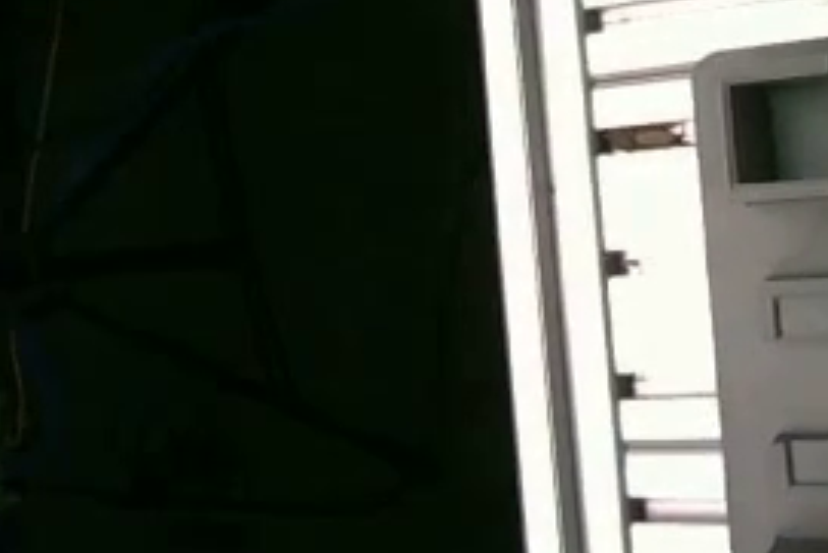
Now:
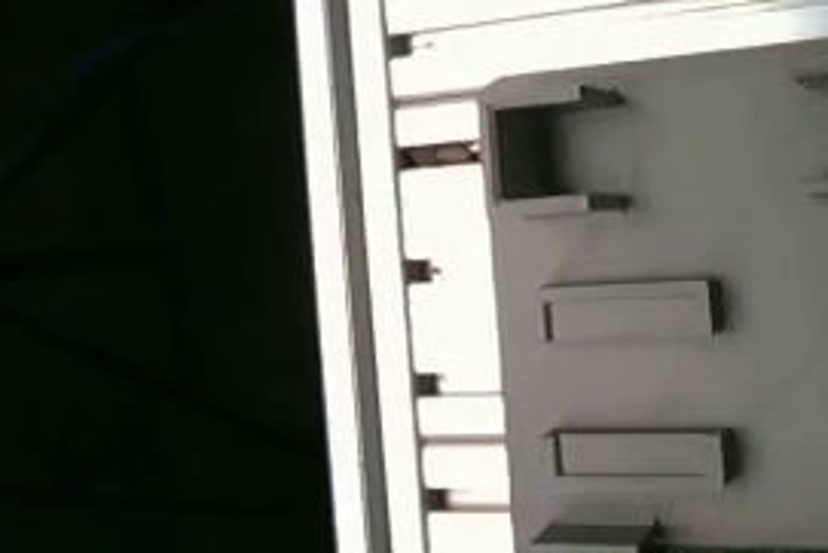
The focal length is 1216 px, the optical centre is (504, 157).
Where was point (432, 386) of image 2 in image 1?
[630, 388]
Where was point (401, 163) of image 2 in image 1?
[598, 147]
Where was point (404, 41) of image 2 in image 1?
[597, 16]
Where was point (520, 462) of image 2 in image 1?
[740, 470]
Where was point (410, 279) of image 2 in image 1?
[609, 272]
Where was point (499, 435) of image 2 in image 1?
[713, 440]
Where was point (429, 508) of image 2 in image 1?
[631, 519]
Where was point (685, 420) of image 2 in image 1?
out of view
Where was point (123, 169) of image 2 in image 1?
[203, 166]
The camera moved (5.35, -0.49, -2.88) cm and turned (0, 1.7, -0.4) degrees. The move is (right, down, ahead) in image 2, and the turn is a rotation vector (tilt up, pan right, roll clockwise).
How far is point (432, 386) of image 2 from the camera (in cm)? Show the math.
In image 1: (630, 388)
Lens distortion: small
Corrected for the turn = (630, 388) rotated by (0, -1.7, 0.4) degrees = (592, 388)
Disparity in x = 592 - 432 = 160 px
Pixels from centre = 592 - 504 = 88 px
Depth = (focal length · move right - pixels from centre · move ahead) / disparity = (1216 · 5.35 - 88 · (-2.88)) / 160 = (6505.6 - (-253.44)) / 160 = 6759.04 / 160 = 42.2 cm
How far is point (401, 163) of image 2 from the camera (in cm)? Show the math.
In image 1: (598, 147)
Lens distortion: small
Corrected for the turn = (598, 147) rotated by (0, -1.7, 0.4) degrees = (562, 148)
Disparity in x = 562 - 401 = 161 px
Pixels from centre = 562 - 504 = 58 px
Depth = (focal length · move right - pixels from centre · move ahead) / disparity = (1216 · 5.35 - 58 · (-2.88)) / 161 = (6505.6 - (-167.04)) / 161 = 6672.64 / 161 = 41.4 cm
